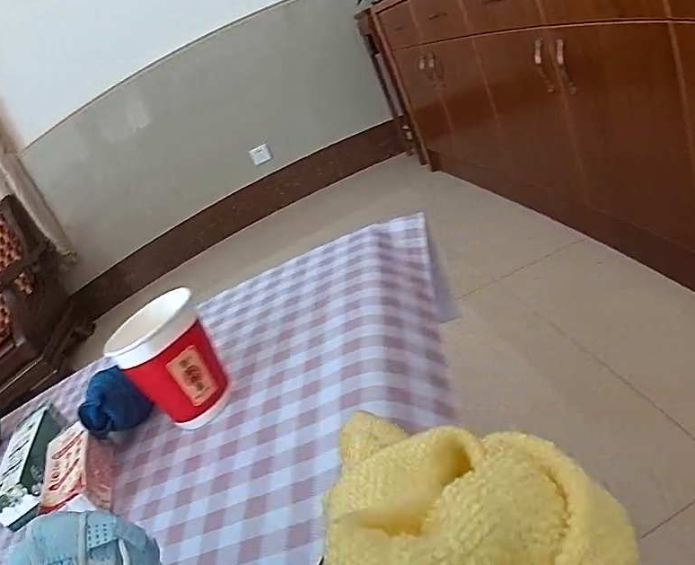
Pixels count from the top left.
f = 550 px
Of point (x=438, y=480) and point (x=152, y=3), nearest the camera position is point (x=438, y=480).
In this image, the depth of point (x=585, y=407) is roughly 819 millimeters.
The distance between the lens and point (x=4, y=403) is 1971 millimeters.
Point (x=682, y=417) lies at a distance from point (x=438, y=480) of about 809 millimeters.
